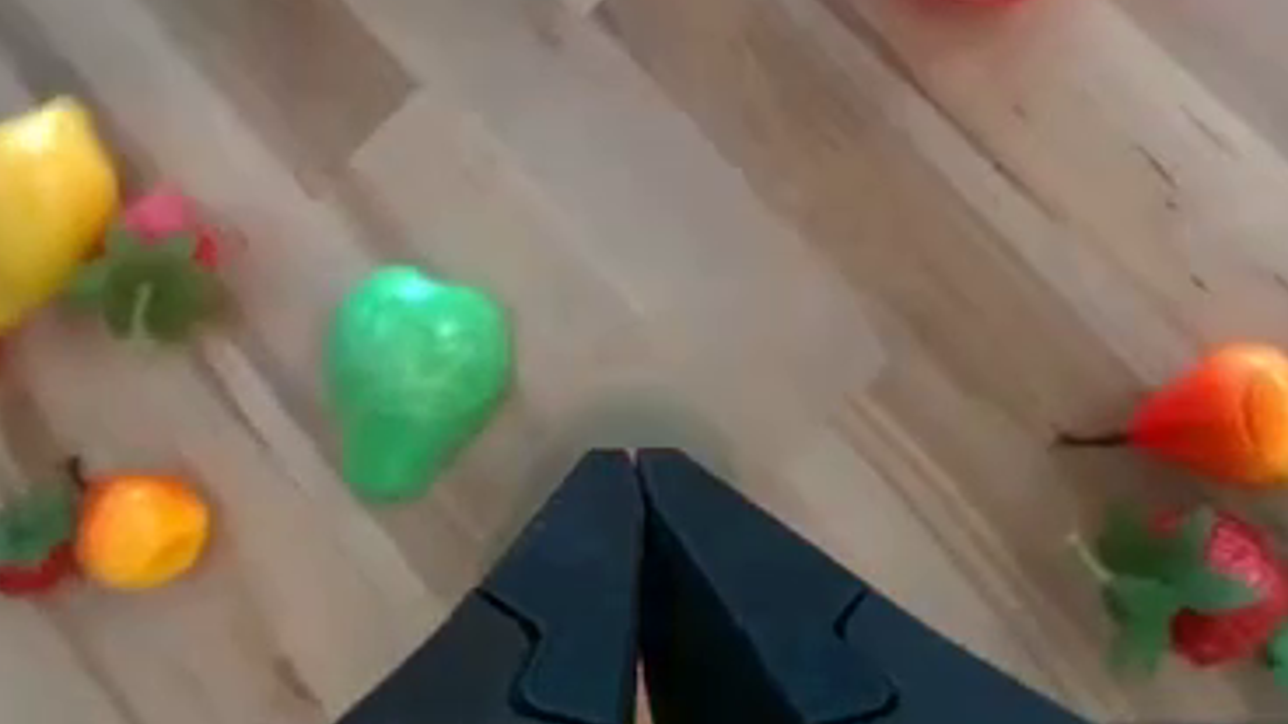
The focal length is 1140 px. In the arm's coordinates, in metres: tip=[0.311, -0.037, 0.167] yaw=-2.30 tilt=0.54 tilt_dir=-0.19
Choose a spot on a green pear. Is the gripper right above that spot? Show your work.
Green pear: pixel (414, 375)
Going straight down, the gripper lands at: (795, 438)
Error right in the picture ≈ -0.090 m
Error up in the picture ≈ 0.015 m
Picture right, in the arm's axes = (cos(yaw), sin(yaw)) = (cos(-2.30), sin(-2.30)) = (-0.666, -0.746)
Picture up, in the arm's axes = (-sin(yaw), cos(yaw)) = (0.746, -0.666)
Move = error right * picture right + error up * picture up = -0.090 * (-0.666, -0.746) + 0.015 * (0.746, -0.666) = (0.071, 0.057) m
New position = tip + move = (0.311, -0.037) + (0.071, 0.057) = (0.382, 0.020) m
Length of the move = sqrt(0.071^2 + 0.057^2) = 0.091 m
Lined up (within 0.02 m)? 0.091 >= 0.02, so no
